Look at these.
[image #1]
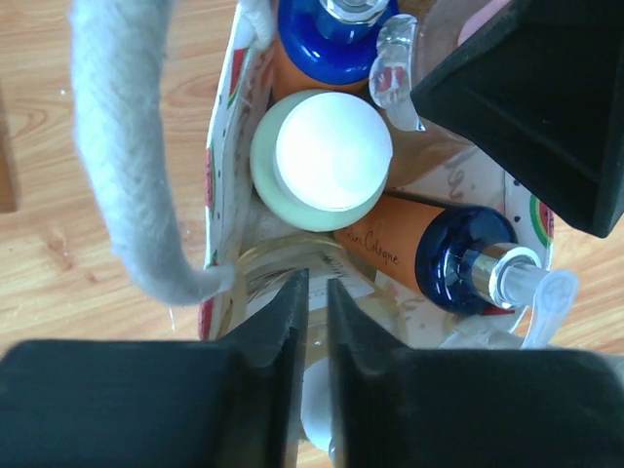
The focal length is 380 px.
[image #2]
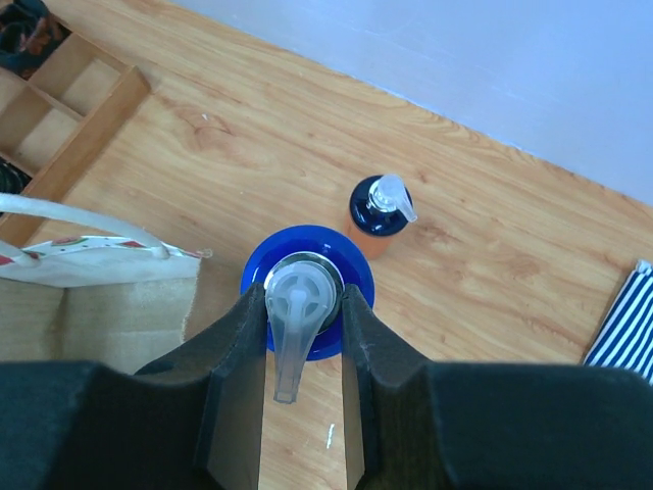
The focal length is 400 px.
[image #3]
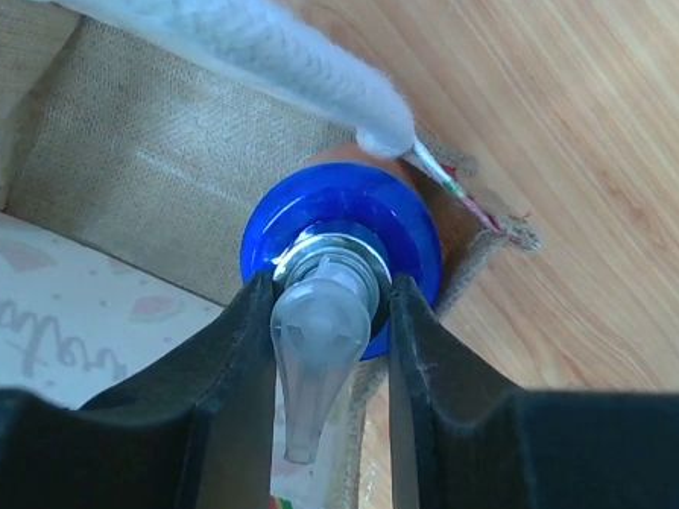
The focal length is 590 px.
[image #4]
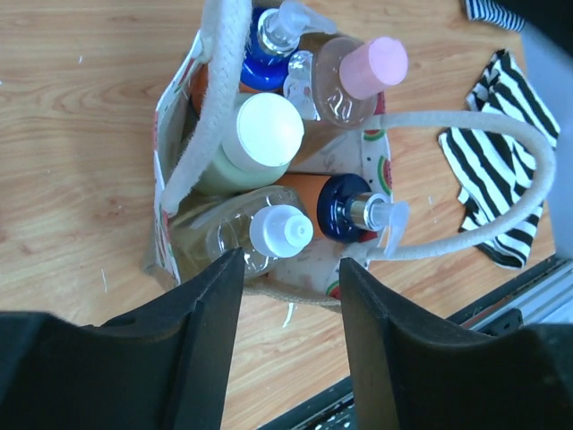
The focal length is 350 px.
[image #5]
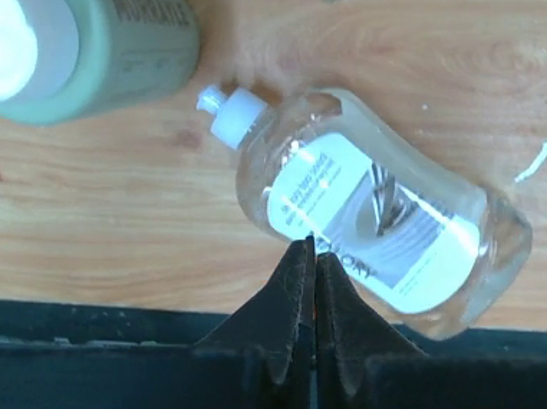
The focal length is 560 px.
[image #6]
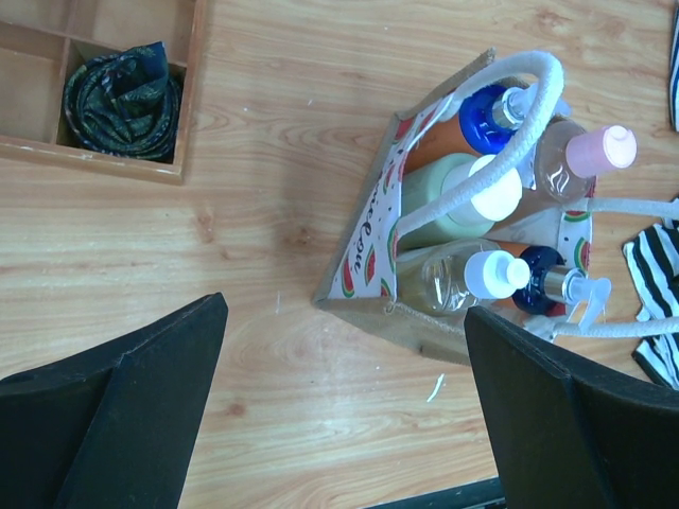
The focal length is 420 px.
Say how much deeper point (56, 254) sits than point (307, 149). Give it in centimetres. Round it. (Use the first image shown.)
14
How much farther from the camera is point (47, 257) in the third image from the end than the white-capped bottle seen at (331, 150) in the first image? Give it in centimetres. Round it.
15
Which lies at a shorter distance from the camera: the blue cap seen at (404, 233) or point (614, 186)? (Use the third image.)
blue cap seen at (404, 233)
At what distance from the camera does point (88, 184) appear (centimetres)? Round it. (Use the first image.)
29
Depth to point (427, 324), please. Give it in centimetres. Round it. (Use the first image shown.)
22
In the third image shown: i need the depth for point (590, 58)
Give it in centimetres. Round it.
29
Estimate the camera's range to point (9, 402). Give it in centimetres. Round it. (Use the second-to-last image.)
3
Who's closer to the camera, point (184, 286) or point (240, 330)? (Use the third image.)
point (240, 330)
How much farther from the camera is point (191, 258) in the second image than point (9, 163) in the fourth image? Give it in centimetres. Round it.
7
